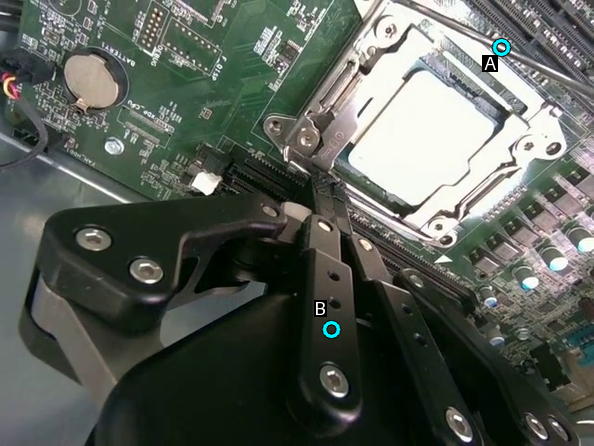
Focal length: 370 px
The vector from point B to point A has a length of 113 mm.
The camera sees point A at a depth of 123 mm.
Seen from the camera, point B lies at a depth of 74 mm.
